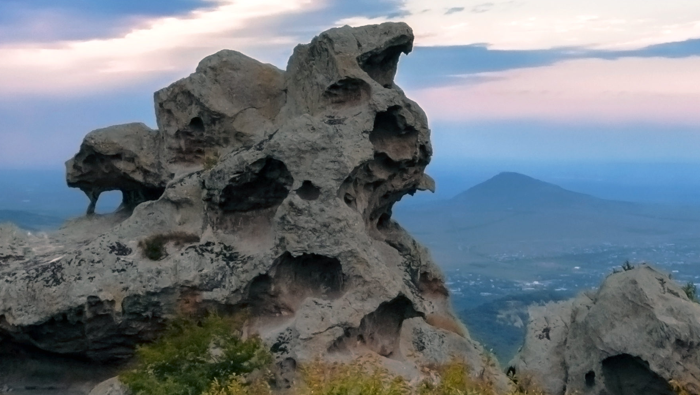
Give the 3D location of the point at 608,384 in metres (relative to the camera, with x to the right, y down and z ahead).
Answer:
(6.71, 4.86, 20.41)

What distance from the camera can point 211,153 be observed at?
2464cm

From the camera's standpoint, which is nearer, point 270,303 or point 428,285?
point 270,303

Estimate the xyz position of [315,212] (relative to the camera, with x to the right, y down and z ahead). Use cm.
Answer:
(-85, 37, 1983)

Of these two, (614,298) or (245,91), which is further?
(245,91)

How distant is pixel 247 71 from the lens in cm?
2521

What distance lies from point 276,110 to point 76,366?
921cm

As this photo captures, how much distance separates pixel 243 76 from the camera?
25.0 metres

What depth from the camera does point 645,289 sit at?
20450 mm

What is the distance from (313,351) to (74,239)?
9101 mm

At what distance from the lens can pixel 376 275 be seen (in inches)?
787

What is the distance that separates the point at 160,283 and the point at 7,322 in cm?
390

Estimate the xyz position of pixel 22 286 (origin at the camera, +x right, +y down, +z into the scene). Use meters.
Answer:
(-8.10, 2.19, 20.46)

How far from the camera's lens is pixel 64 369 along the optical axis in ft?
71.1

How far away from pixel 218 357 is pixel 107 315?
142 inches

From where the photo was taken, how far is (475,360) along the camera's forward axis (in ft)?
71.5

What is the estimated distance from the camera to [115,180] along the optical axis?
2679cm

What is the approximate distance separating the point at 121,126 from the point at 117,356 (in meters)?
8.42

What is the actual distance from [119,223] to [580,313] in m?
14.2

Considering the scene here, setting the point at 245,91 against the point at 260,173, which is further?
the point at 245,91

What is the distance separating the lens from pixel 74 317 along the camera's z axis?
2016cm
